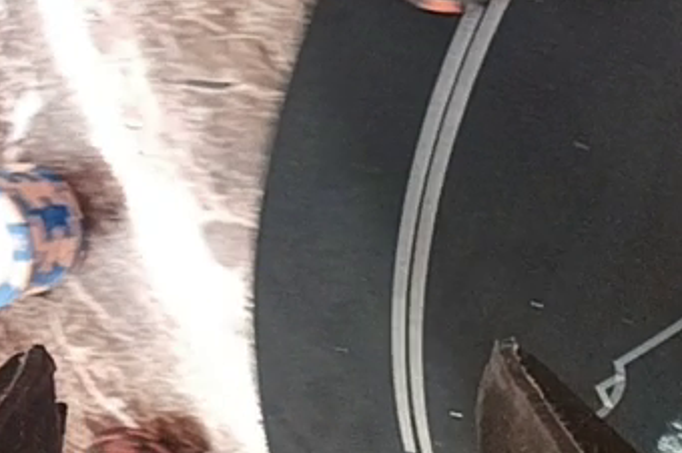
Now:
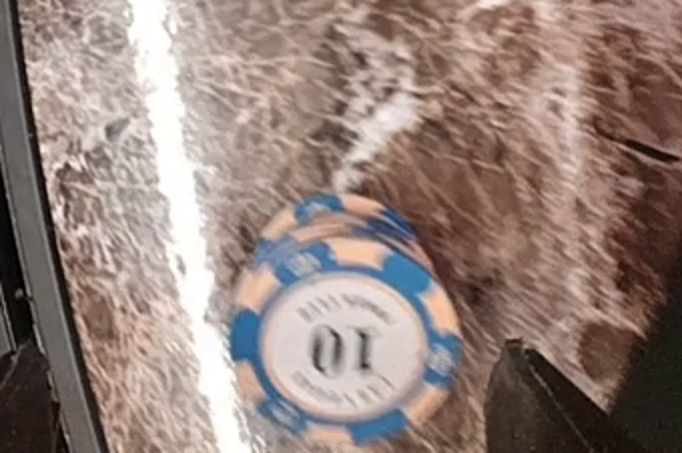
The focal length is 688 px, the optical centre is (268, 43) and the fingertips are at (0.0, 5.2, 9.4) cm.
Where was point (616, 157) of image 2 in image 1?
[181, 95]
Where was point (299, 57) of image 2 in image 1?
out of view
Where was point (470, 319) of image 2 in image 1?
[115, 234]
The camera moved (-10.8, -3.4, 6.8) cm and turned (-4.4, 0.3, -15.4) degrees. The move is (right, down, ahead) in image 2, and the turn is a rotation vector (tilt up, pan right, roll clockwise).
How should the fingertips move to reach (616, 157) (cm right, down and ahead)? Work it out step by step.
Match in image 1: (181, 95)
Lens distortion: too large to triangulate
Depth by eye ≈ 14.1 cm
Right of the camera ≈ 7.9 cm
Down from the camera ≈ 2.6 cm
From the fingertips = (right, down, depth) − fingertips = (7.9, 2.6, 14.1) − (0.0, 5.2, 9.4) = (7.9, -2.6, 4.7) cm
Between the fingers? no
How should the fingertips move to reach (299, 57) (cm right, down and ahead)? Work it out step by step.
Match in image 1: out of view, so can't triangulate
Depth by eye ≈ 15.2 cm
Right of the camera = (x − centre x) × depth / focal length = (299 − 268) × 15.2 / 688 = 0.7 cm
Down from the camera = (y − centre y) × depth / focal length = (57 − 43) × 15.2 / 688 = 0.3 cm
From the fingertips = (right, down, depth) − fingertips = (0.7, 0.3, 15.2) − (0.0, 5.2, 9.4) = (0.7, -4.9, 5.8) cm
Between the fingers? no
